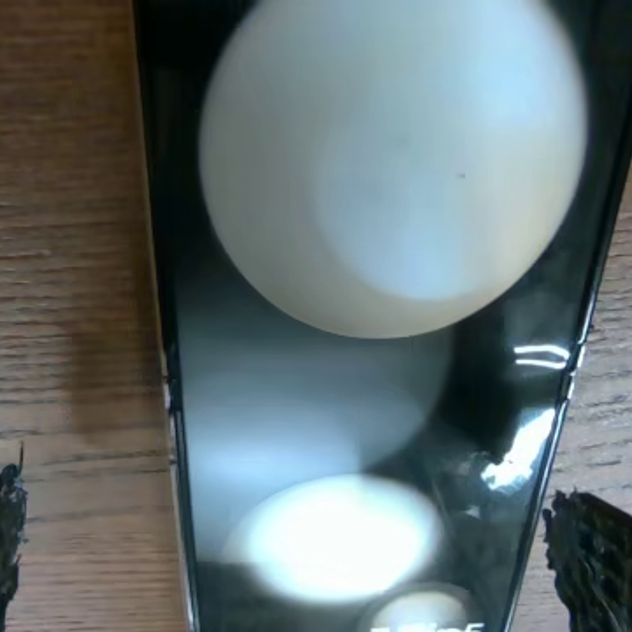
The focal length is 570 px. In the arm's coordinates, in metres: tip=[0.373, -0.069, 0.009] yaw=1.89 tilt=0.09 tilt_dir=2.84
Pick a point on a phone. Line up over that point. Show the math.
Phone: at (385, 438)
Where the gripper would land: (289, 472)
Offset right in the picture: about 0.018 m
Offset up in the picture: about 0.007 m
Picture right, in the arm's axes = (cos(yaw), sin(yaw)) = (cos(1.89), sin(1.89)) = (-0.314, 0.949)
Picture up, in the arm's axes = (-sin(yaw), cos(yaw)) = (-0.949, -0.314)
Move = offset right * picture right + offset up * picture up = 0.018 * (-0.314, 0.949) + 0.007 * (-0.949, -0.314) = (-0.012, 0.015) m
Target = tip + move = (0.373, -0.069) + (-0.012, 0.015) = (0.361, -0.054) m
Length of the move = sqrt((-0.012)^2 + 0.015^2) = 0.019 m
Lined up before the move (within 0.02 m)? 0.019 < 0.02, so yes
